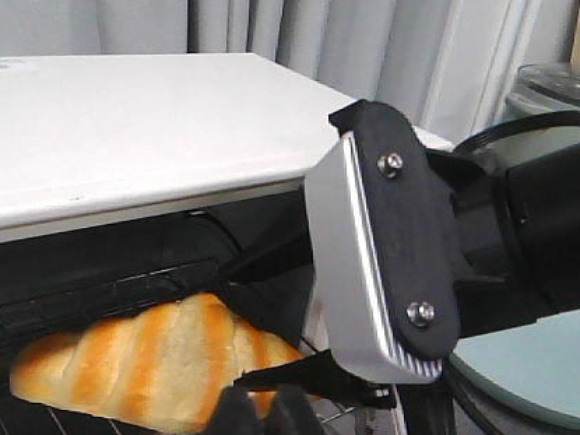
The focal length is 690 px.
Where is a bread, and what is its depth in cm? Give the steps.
Pixel: (154, 369)
Edges: (46, 404), (281, 339)
Apparent span = sqrt((281 - 46)^2 + (404 - 339)^2) = 244 px
Physical span: about 12.3 cm
Distance = focal length * physical span / apparent span = 690 * 12.3 / 244 = 34.8 cm
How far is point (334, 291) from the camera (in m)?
0.19
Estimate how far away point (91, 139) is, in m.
0.34
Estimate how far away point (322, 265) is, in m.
0.20
